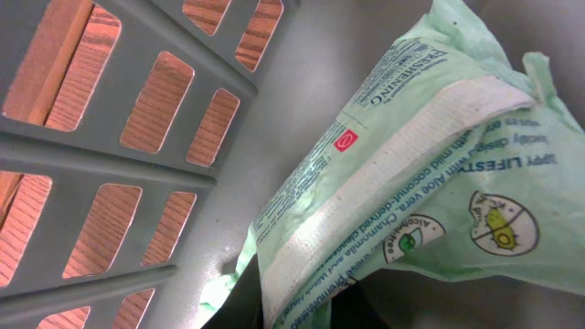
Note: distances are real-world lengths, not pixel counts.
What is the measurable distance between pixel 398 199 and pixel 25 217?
242 mm

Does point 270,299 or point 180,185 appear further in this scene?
point 180,185

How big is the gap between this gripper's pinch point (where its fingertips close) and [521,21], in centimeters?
11.0

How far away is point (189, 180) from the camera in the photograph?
100 mm

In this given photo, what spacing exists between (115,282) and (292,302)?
58 mm

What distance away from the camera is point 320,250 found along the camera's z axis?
6.4cm

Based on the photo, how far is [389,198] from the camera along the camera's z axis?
61 mm

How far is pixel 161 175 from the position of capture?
88 mm

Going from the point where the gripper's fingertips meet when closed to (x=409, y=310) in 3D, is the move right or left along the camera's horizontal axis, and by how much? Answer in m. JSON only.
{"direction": "right", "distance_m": 0.039}

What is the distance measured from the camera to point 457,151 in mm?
59

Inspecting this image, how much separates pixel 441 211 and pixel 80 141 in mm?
81

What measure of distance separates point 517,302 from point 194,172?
0.361 ft

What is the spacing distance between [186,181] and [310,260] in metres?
0.055

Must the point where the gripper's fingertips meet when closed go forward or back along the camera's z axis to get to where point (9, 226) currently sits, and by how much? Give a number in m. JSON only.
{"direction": "forward", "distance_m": 0.102}

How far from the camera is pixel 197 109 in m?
0.090

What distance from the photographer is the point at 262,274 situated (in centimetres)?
7.3

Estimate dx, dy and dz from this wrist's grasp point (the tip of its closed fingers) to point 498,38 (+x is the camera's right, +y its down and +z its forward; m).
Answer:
(0.069, -0.076, 0.003)

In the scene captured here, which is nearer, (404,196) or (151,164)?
(404,196)

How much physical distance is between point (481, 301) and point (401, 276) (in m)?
0.024

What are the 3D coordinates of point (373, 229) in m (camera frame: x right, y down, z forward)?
(0.016, 0.014, 0.062)

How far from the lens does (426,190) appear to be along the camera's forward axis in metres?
0.060

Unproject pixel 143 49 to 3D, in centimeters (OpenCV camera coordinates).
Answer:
(-3.5, -2.7, 6.8)

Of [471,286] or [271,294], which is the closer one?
[271,294]

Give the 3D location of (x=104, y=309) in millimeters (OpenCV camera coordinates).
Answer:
(-59, 45, 91)

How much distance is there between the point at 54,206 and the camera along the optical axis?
0.211 ft
